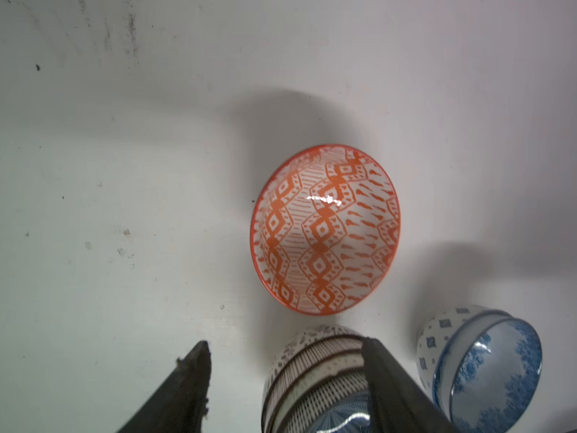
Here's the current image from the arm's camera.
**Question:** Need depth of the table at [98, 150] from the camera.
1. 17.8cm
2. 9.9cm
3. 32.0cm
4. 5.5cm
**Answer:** 1. 17.8cm

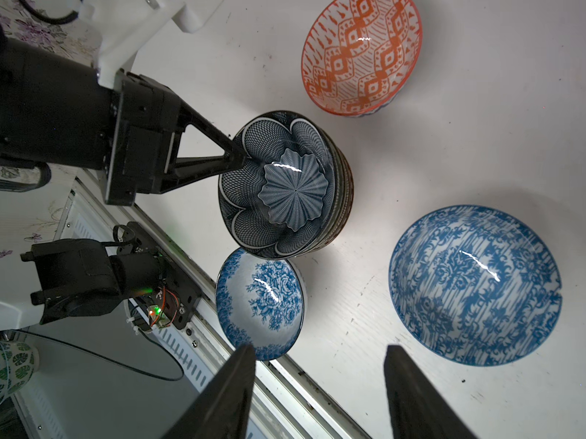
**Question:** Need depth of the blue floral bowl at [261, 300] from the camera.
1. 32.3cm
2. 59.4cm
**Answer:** 1. 32.3cm

